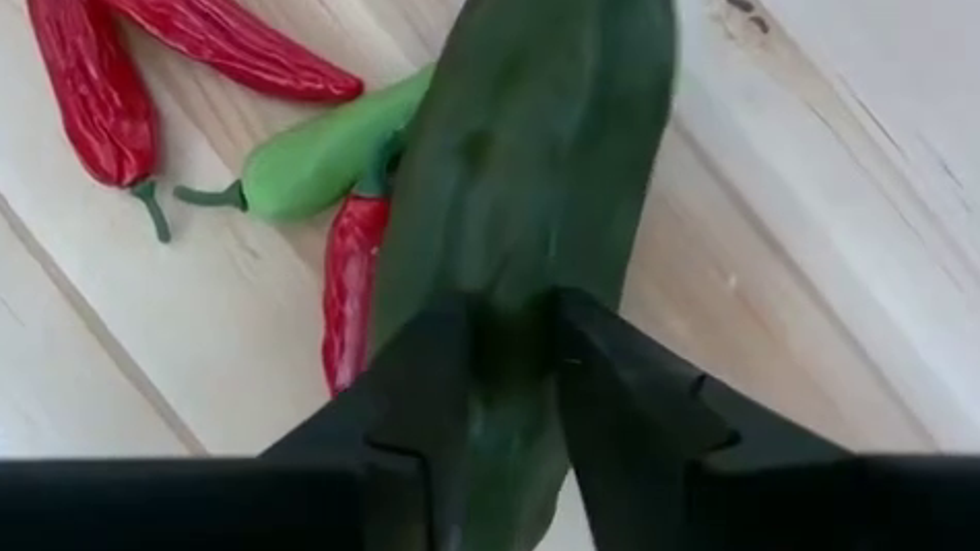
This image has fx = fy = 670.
Starting at the middle of the photo, does the path to the green chilli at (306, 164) head away from or towards the right border? -> away from
If the camera panned left, would the green chilli's distance from the centre of the view grow? -> no
